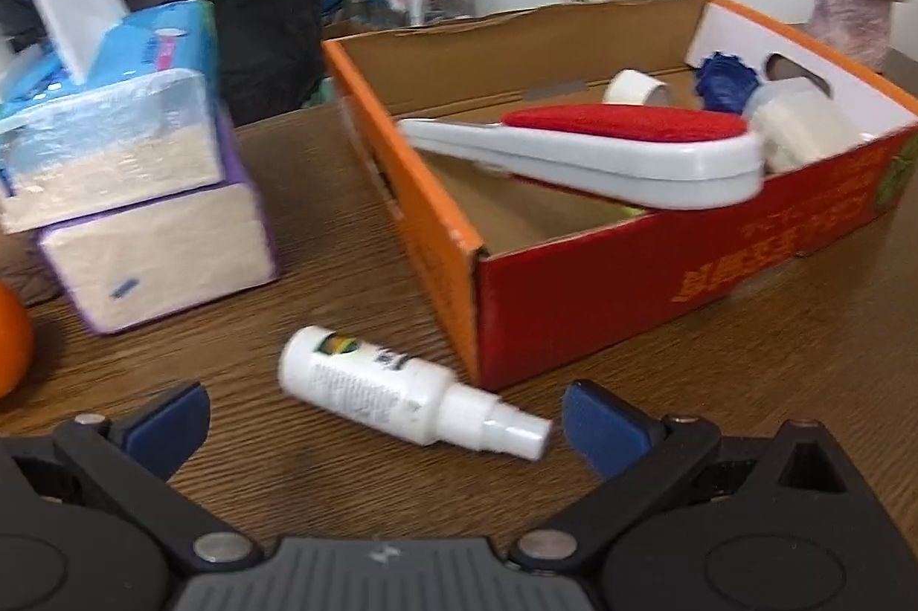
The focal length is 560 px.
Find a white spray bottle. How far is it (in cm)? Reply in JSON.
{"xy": [406, 396], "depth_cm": 18.3}
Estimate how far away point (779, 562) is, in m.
0.047
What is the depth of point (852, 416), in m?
0.165
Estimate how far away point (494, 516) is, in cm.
17.0
